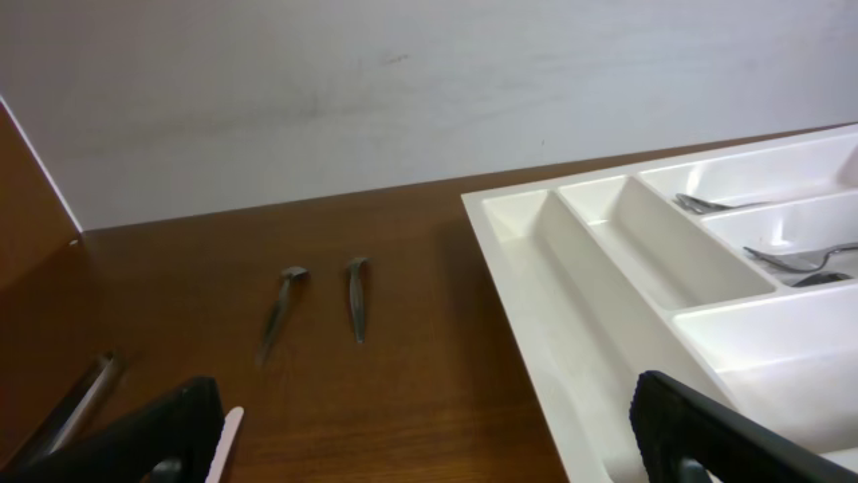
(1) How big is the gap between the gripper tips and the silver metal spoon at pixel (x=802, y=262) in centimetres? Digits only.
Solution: 41
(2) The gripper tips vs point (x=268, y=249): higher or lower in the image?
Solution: lower
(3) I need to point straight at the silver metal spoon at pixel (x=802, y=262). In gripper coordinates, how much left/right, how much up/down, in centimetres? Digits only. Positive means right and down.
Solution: [31, 10]
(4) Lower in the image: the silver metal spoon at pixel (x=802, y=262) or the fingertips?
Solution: the fingertips
